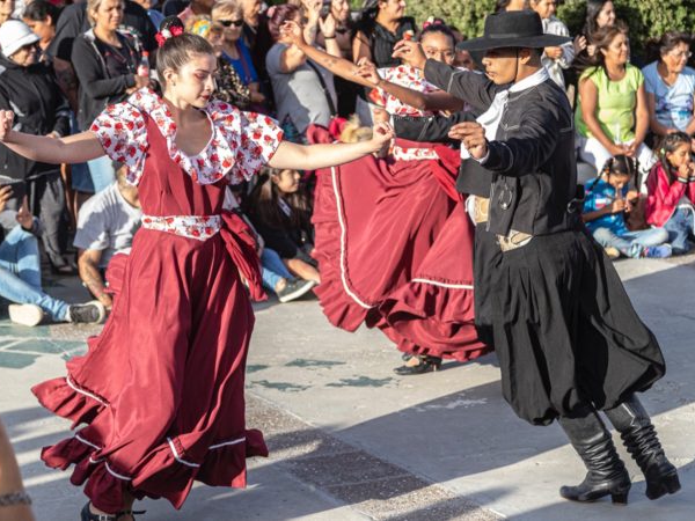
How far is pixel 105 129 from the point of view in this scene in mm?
5718

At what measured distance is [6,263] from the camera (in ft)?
30.6

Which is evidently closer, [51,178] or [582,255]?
[582,255]

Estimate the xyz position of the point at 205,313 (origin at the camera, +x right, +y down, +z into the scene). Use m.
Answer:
(-0.54, 0.20, 5.81)

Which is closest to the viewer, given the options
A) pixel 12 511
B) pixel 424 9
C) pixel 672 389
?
pixel 12 511

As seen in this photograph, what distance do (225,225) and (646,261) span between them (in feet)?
18.3

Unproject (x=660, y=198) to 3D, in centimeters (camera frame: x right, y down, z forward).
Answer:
(240, -47, 1159)

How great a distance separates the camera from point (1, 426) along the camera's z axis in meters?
3.11

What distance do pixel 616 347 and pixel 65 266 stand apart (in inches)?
205

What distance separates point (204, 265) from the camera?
5.85m

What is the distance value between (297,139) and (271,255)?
1.24m

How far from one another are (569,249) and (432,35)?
8.32ft

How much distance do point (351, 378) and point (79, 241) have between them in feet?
7.78

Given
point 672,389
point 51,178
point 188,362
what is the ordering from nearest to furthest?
1. point 188,362
2. point 672,389
3. point 51,178

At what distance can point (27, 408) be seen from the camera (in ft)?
24.3

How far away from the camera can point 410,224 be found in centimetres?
805

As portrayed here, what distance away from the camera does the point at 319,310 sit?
31.4 ft

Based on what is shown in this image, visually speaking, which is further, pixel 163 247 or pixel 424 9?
pixel 424 9

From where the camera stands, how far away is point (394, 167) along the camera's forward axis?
8.30 metres

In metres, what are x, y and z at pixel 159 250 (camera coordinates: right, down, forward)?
(-0.72, -0.04, 5.80)

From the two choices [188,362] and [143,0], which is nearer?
[188,362]

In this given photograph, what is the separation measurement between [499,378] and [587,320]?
2131 millimetres

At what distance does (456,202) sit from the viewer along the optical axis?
803 cm
